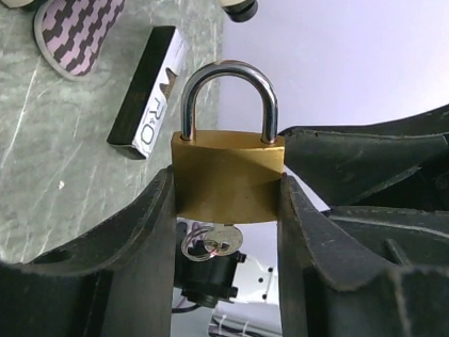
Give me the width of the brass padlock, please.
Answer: approx. 1.4 in
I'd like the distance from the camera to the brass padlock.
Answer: approx. 5.3 in
